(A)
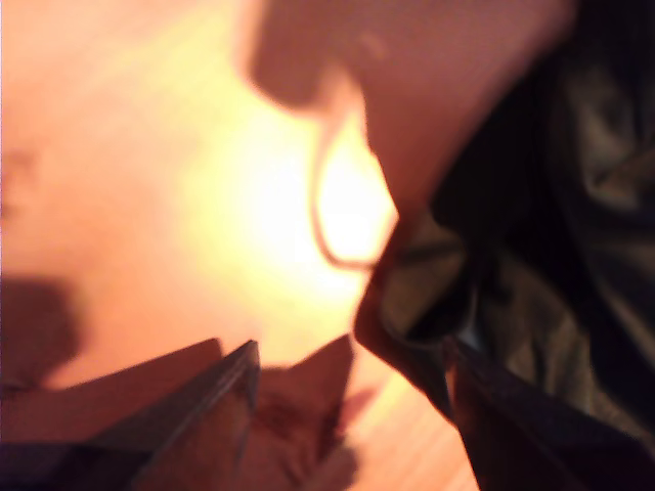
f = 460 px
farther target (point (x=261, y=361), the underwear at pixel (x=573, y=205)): The underwear at pixel (x=573, y=205).
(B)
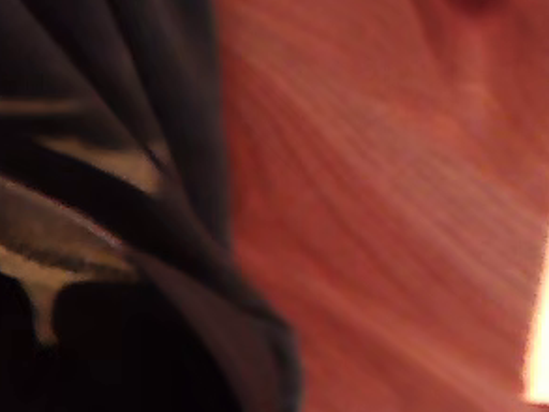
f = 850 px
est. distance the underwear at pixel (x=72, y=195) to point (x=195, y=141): 26 mm.
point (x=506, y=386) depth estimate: 160 mm.
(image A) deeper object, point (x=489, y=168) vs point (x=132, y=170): Point (x=489, y=168).
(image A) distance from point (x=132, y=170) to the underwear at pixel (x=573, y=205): 167 mm.
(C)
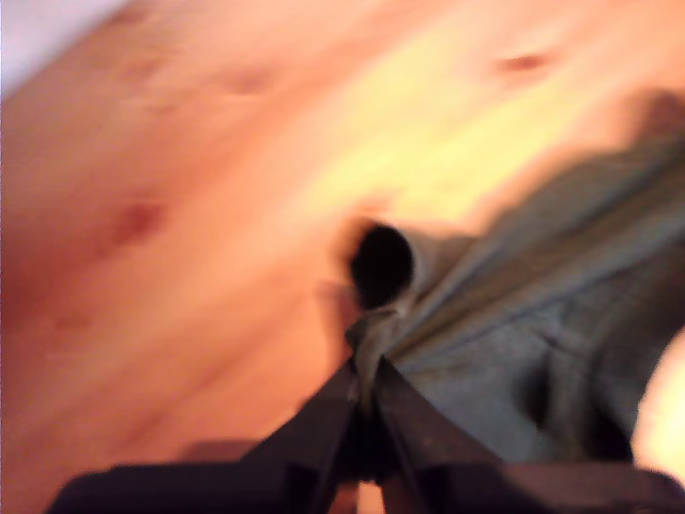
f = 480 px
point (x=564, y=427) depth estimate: 268 mm.
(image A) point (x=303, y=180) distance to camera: 167 mm.
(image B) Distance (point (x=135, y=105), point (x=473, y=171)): 65 mm.
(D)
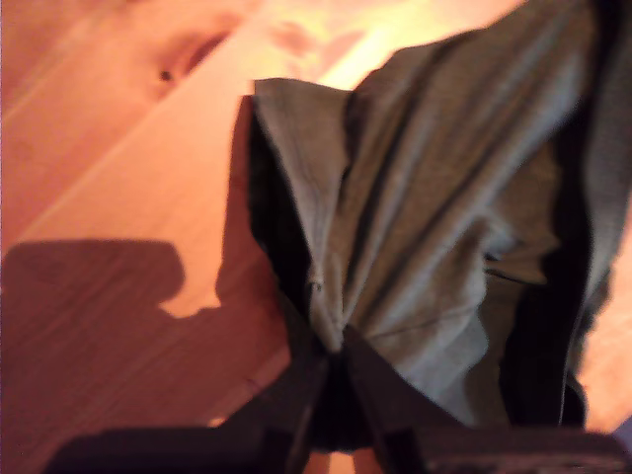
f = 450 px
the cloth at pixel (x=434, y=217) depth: 231 mm.
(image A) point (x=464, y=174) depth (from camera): 187 mm.
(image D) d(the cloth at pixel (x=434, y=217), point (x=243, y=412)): 169 mm.
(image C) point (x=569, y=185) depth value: 314 mm.
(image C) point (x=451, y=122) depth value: 360 mm.
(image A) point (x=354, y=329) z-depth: 172 mm.
